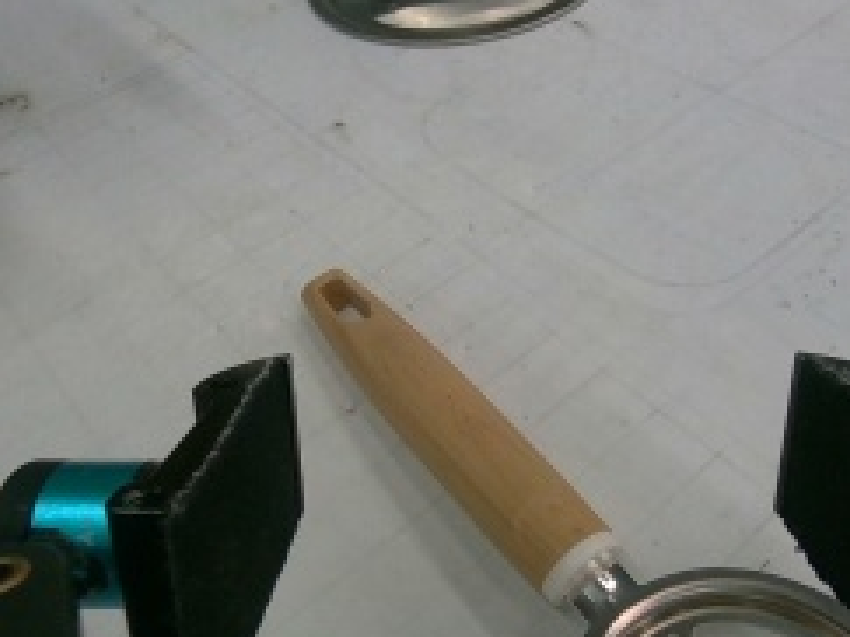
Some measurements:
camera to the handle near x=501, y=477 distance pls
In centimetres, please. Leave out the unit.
17.1
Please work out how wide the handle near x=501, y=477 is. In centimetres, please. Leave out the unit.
2.1
